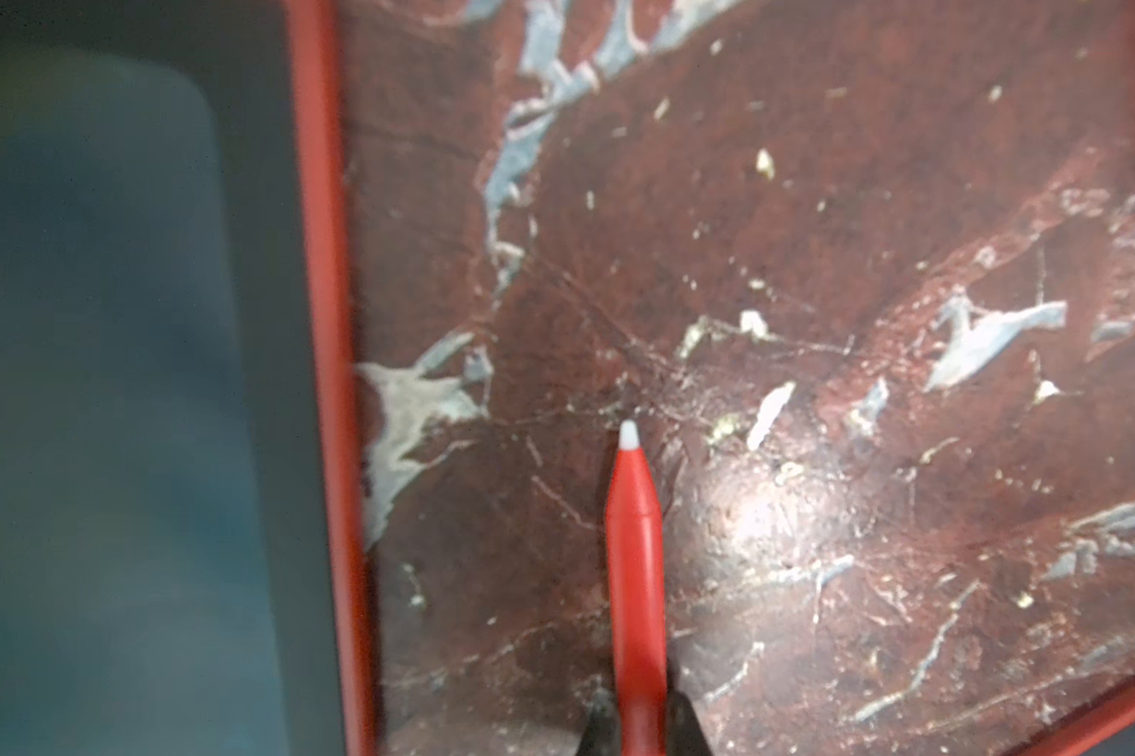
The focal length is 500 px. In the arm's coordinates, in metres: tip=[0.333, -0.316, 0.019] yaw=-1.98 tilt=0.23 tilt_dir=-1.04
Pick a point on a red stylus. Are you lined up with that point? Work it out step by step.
Red stylus: at (630, 517)
Going straight down, the gripper lands at: (641, 713)
Gap right in the image ~ -0.002 m
Gap up in the image ~ 0.040 m
Image right, in the arm's axes = (cos(yaw), sin(yaw)) = (cos(-1.98), sin(-1.98)) = (-0.398, -0.917)
Image up, in the arm's axes = (-sin(yaw), cos(yaw)) = (0.917, -0.398)
Move = gap right * image right + gap up * image up = -0.002 * (-0.398, -0.917) + 0.040 * (0.917, -0.398) = (0.037, -0.014) m
New position = tip + move = (0.333, -0.316) + (0.037, -0.014) = (0.370, -0.330) m
Length of the move = sqrt(0.037**2 + (-0.014)**2) = 0.040 m
Lined up (within 0.02 m)? 0.040 >= 0.02, so no
